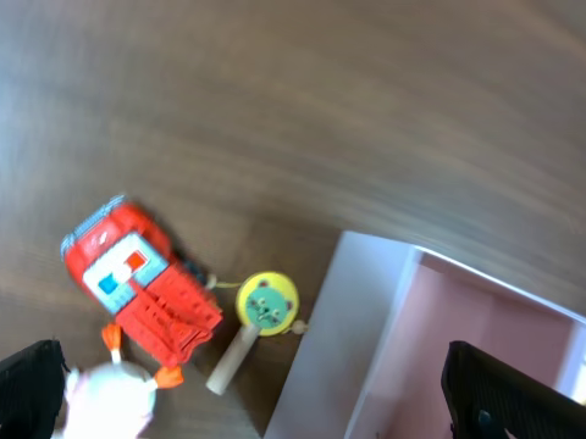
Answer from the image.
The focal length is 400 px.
I'm trying to tell which is farther from the camera, the point at [120, 43] or the point at [314, 114].
point at [314, 114]
Estimate the distance between the camera and the point at [585, 23]. In mm, please. Digits only.
420
Need depth of the point at [79, 110] from the camera. In mm, please. Digits only.
255
How much distance separates the camera from the point at [380, 46]? In mm, please. Digits only.
339
Any idea how far the point at [68, 199] is from the point at [314, 114]? In mm, please. Digits only.
195
From the viewpoint of this shot, is the point at [68, 199] under 100 millimeters away? True or false?
False.
does the point at [381, 309] exceed 500 millimeters in distance from the camera
True or false?
False.
Could you work out the distance between the point at [585, 23] and the point at [79, 110]? In mm, please. Digits only.
480
